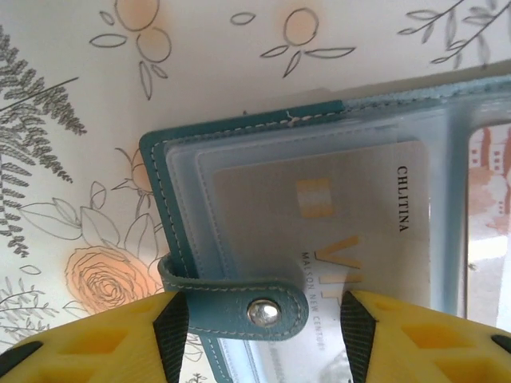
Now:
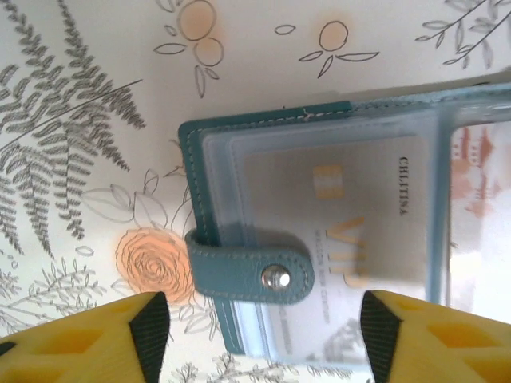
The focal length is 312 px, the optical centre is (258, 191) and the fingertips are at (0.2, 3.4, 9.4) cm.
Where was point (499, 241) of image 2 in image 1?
out of view
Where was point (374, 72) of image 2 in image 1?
[351, 70]
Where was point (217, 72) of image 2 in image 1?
[165, 69]
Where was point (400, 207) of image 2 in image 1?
[400, 222]
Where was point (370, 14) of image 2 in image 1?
[343, 1]
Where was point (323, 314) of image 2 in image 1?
[317, 341]
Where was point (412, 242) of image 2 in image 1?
[415, 260]
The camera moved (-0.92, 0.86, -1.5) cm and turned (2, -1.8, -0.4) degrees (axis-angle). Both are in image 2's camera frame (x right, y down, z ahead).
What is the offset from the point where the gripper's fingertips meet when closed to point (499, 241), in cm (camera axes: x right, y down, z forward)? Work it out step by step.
Match in image 1: out of view, so can't triangulate
Depth ≈ 9.2 cm
Right of the camera = (x - centre x) * depth / focal length = (499 - 258) * 9.2 / 312 = 7.1 cm
Down from the camera = (y - centre y) * depth / focal length = (241 - 191) * 9.2 / 312 = 1.5 cm
From the fingertips = (right, down, depth) - fingertips = (7.1, 1.5, 9.2) - (0.2, 3.4, 9.4) = (6.9, -1.9, -0.2) cm
Between the fingers? no
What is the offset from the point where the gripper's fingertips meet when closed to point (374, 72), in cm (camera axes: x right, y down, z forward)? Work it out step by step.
Match in image 1: (351, 70)
Lens distortion: small
Corrected for the turn = (351, 70) rotated by (-2, 1.8, 0.4) degrees = (361, 82)
Shift in x = 361 - 374 = -13 px
Pixels from centre = 361 - 258 = 103 px
Depth = (focal length * move right - pixels from centre * move ahead) / shift = (312 * (-0.92) - 103 * (-1.5)) / (-13) = (-287.04 - (-154.5)) / (-13) = -132.54 / (-13) = 10.2 cm
Right of the camera = (x - centre x) * depth / focal length = (374 - 258) * 10.2 / 312 = 3.8 cm
Down from the camera = (y - centre y) * depth / focal length = (72 - 191) * 10.2 / 312 = -3.9 cm
From the fingertips = (right, down, depth) - fingertips = (3.8, -3.9, 10.2) - (0.2, 3.4, 9.4) = (3.6, -7.3, 0.8) cm
Between the fingers? no
